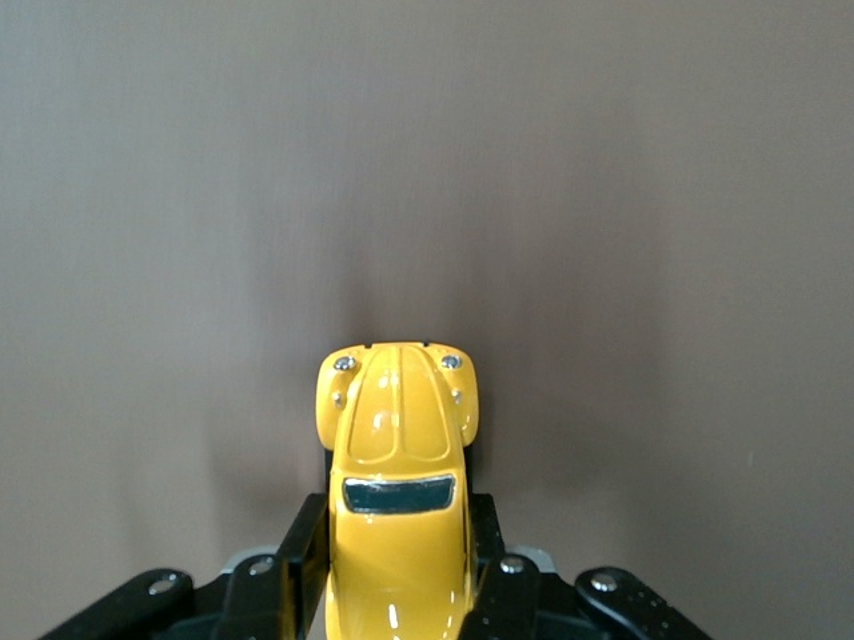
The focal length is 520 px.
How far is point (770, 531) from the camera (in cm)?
17.7
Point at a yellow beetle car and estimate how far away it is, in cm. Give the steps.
Location: (395, 400)
Opposite edges: (330, 491), (466, 491)
Apparent size = 466 - 330 = 136 px
Physical size ~ 3.6 cm
Depth = focal length * physical size / apparent size = 520 * 3.6 / 136 = 13.8 cm
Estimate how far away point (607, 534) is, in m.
0.172
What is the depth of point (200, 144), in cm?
15.6
